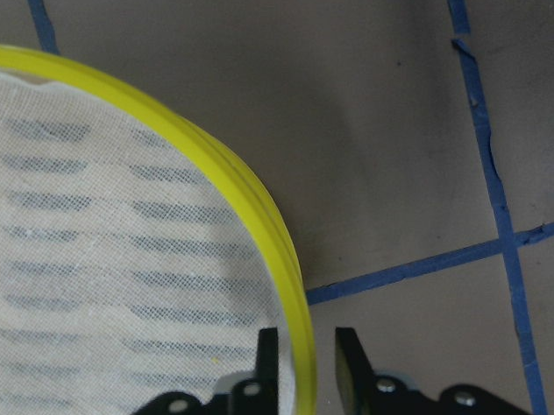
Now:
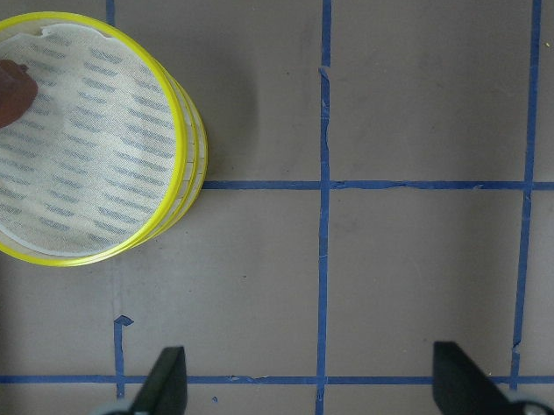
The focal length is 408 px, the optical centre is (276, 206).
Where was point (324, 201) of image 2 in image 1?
[513, 271]
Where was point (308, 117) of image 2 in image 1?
[454, 133]
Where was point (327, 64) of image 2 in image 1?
[465, 29]
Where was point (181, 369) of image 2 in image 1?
on the gripper
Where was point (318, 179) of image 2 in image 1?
[494, 235]
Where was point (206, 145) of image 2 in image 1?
[286, 233]
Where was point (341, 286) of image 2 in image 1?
out of view
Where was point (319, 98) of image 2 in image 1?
[465, 94]
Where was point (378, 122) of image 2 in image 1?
out of view
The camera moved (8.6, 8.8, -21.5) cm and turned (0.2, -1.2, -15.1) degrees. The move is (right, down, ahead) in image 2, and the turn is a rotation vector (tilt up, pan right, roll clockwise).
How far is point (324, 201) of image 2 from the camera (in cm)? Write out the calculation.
In image 1: (513, 271)
Lens distortion: small
Without the rotation = (513, 271) rotated by (-0.2, 1.2, 15.1) degrees = (499, 335)
Parallax in x = 499 - 324 = 175 px
Pixels from centre = 499 - 276 = 223 px
Depth = (focal length * move right - pixels from centre * move ahead) / parallax = (408 * 8.6 - 223 * (-21.5)) / 175 = (3508.8 - (-4794.5)) / 175 = 8303.3 / 175 = 47.4 cm
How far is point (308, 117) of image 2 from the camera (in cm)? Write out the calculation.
In image 1: (454, 133)
Lens distortion: small
Without the rotation = (454, 133) rotated by (-0.2, 1.2, 15.1) degrees = (477, 184)
Parallax in x = 477 - 308 = 169 px
Pixels from centre = 477 - 276 = 201 px
Depth = (focal length * move right - pixels from centre * move ahead) / parallax = (408 * 8.6 - 201 * (-21.5)) / 169 = (3508.8 - (-4321.5)) / 169 = 7830.3 / 169 = 46.3 cm
